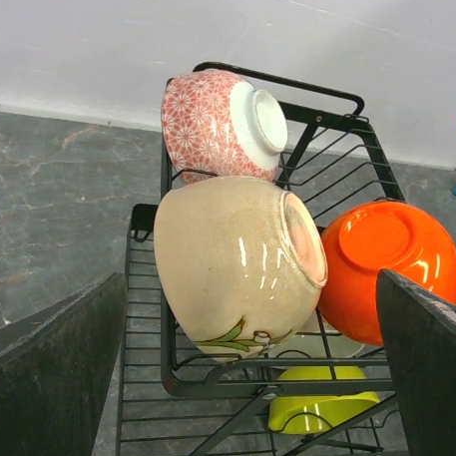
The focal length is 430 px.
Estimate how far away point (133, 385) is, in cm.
44.0
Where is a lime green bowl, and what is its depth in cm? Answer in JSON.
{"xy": [302, 415], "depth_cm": 45.0}
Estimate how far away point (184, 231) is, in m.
0.220
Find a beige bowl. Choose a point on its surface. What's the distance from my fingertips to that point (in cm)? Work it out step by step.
Where the fingertips would meet: at (249, 282), depth ≈ 14.9 cm
Beige bowl: at (237, 241), depth ≈ 22.0 cm
Ahead = object depth - fingertip depth = 22.0 - 14.9 = 7.1 cm
Right of the fingertips ≈ -0.7 cm
Down from the fingertips ≈ -1.2 cm
Straight-line distance = √(ahead² + right² + down²) = √(7.1² + (-0.7)² + (-1.2)²) = 7.2 cm
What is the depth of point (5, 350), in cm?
8.2
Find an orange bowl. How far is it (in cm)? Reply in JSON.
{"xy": [384, 236], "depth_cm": 29.5}
